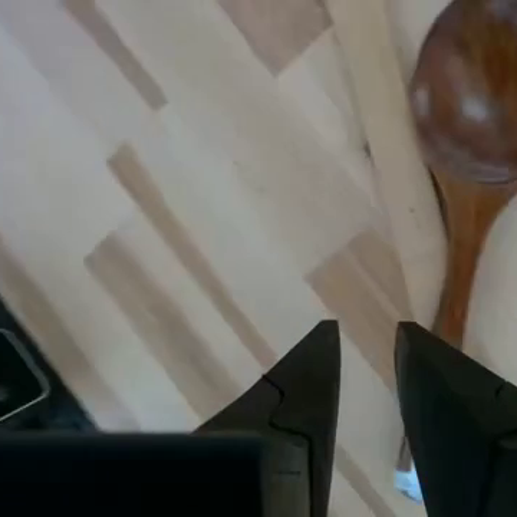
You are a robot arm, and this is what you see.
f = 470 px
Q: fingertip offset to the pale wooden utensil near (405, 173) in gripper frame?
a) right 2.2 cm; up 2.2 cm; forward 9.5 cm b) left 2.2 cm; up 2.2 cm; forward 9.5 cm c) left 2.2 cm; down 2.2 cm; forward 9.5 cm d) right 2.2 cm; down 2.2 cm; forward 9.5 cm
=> a)
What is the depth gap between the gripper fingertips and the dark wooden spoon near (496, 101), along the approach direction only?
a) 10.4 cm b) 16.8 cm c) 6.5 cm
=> c)
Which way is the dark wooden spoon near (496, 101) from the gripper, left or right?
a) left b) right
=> b)
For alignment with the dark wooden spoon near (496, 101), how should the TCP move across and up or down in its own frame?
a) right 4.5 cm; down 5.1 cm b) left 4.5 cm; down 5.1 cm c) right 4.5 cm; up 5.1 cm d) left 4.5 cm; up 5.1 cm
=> c)
